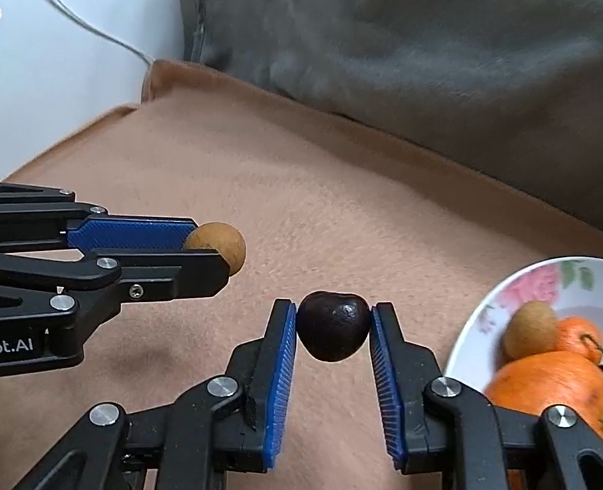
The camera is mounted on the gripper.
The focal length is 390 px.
At which pixel can you see the dark cherry, and how far away, in cm?
Answer: (333,326), 11.8 centimeters
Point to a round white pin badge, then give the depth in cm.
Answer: I can't spot any round white pin badge.
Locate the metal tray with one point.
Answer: This photo doesn't show any metal tray.
